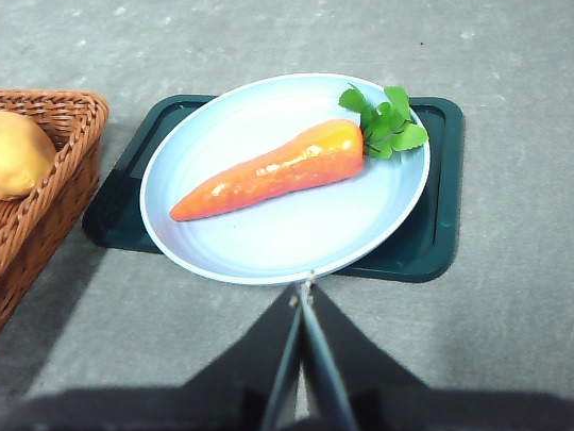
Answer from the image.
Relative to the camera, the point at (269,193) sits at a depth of 32.1 cm.
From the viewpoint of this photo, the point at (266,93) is 38.5 cm away.
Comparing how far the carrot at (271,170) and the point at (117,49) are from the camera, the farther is the point at (117,49).
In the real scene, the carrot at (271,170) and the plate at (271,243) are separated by 4.8 cm, point to point.
